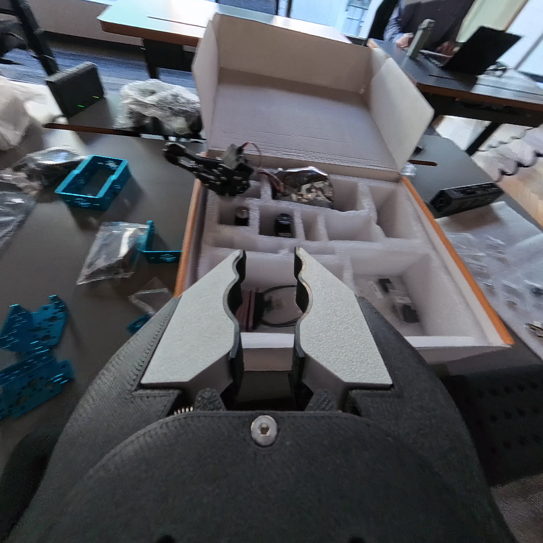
How far is the open cardboard box at pixel <458, 261> from where the picture was taken (centimetres)? Round it.
Answer:
29 cm
Would you say the silver foil bag at pixel <305, 185> is behind the spot at <64, 99>, depth-wise, from the camera's view?
Answer:
No
Distance of the spot at <287, 86> from the lens (centimetres)? Round it.
Answer:
48 cm
Compute the depth of the spot at <169, 47> in camera coordinates. (in centimetres) Round it.
Answer:
101 cm
